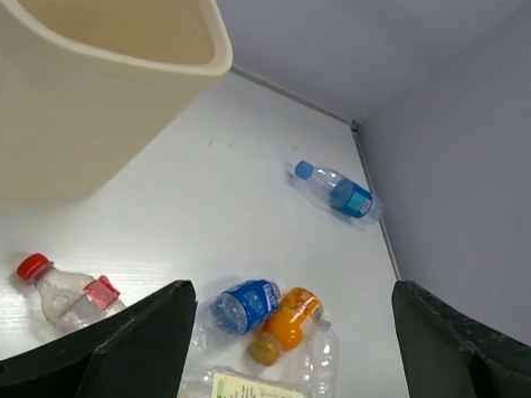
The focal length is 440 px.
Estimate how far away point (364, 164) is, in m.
1.101
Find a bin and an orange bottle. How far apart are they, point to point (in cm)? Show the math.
Bin: at (76, 60), depth ≈ 29.7 cm
Orange bottle: at (290, 325), depth ≈ 61.6 cm
Gap across the image ≈ 27.8 cm
Depth gap = 61.6 - 29.7 = 31.9 cm
Total distance = sqrt(gap across the image^2 + depth gap^2) = sqrt(27.8^2 + 31.9^2) = 42.3 cm
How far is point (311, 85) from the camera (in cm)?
100.7
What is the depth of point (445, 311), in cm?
11.1
